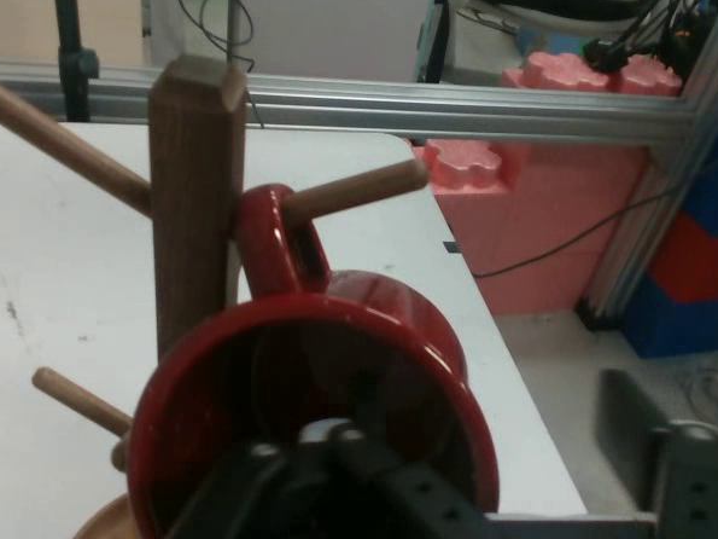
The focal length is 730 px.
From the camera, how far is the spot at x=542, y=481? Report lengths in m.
0.492
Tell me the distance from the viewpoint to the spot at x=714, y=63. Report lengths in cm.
111.0
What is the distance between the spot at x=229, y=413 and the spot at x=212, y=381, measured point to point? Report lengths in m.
0.020
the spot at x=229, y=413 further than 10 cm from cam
Yes.
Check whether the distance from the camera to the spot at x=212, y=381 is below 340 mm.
Yes.
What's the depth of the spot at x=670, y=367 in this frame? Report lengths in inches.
54.5
